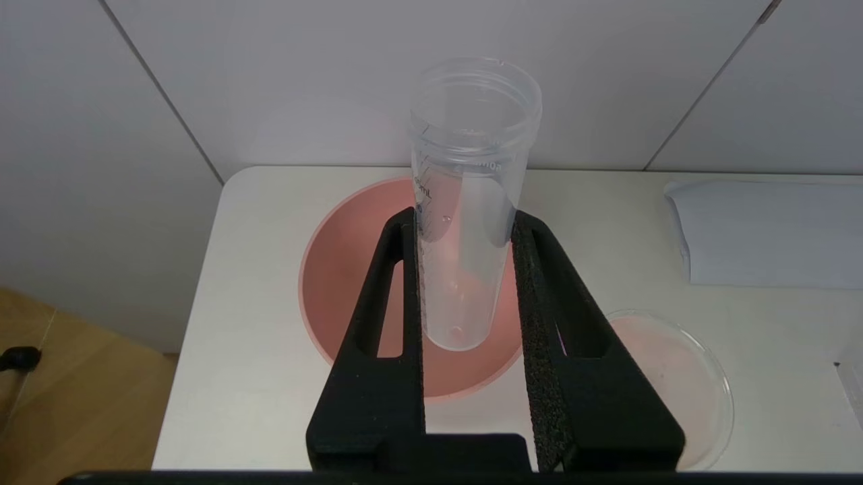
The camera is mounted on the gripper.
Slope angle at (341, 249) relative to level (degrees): 71
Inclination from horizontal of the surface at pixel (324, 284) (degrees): 70
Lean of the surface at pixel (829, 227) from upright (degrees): 89
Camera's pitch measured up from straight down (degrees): 27
